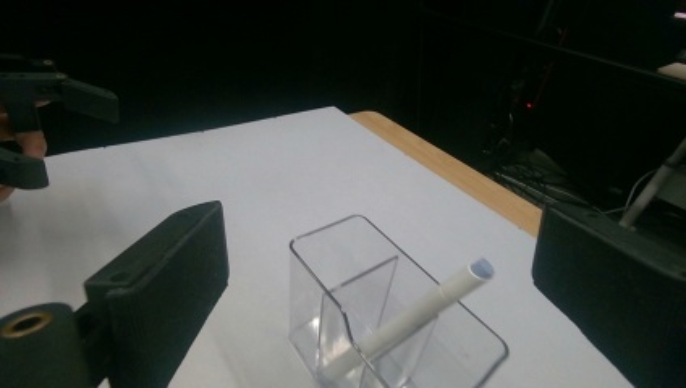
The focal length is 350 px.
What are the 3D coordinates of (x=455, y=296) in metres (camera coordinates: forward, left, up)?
(0.195, -0.063, -0.057)

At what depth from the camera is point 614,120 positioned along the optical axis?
5.238 ft

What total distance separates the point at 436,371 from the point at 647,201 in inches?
64.49

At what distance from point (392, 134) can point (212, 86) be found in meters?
0.343

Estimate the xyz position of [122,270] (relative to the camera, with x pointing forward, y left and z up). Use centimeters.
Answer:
(6.0, 3.8, -1.3)

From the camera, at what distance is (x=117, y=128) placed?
0.552 m

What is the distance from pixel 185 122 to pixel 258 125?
0.485 ft

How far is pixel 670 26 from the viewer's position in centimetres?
138.5

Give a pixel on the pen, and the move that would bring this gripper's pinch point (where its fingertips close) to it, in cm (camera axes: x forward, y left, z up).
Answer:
(413, 320), offset (9.6, -3.3, -6.9)

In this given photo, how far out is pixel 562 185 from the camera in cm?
191.7

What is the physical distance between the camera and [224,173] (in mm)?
460

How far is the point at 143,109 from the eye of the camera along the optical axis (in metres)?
0.570

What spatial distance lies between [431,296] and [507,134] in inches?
77.18

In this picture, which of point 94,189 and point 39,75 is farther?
point 94,189

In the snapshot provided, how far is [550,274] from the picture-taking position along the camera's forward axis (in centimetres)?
8.4

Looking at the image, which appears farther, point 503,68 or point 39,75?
point 503,68

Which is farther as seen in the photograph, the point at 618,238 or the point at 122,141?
the point at 122,141

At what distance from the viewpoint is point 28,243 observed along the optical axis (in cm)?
32.7
